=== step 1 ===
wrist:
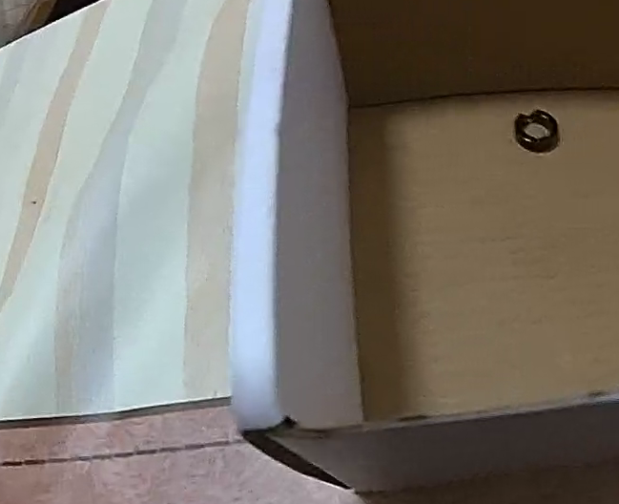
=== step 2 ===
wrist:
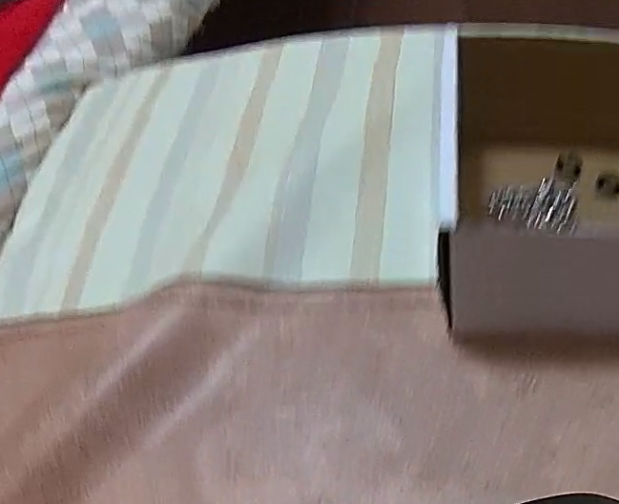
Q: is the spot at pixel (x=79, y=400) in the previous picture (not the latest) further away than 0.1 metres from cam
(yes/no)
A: Yes.
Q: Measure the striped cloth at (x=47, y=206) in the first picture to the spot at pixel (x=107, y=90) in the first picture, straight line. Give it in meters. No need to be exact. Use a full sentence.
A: From the striped cloth at (x=47, y=206) in the first picture to the spot at pixel (x=107, y=90) in the first picture it is 0.05 metres.
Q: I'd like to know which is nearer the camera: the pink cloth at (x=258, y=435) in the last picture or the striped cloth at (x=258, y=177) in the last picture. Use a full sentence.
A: Between the pink cloth at (x=258, y=435) in the last picture and the striped cloth at (x=258, y=177) in the last picture, the one closer to the camera is the pink cloth.
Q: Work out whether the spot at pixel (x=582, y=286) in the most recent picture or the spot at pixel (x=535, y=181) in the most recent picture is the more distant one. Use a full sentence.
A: Between the spot at pixel (x=535, y=181) in the most recent picture and the spot at pixel (x=582, y=286) in the most recent picture, the one that lies farther from the camera is the spot at pixel (x=535, y=181) in the most recent picture.
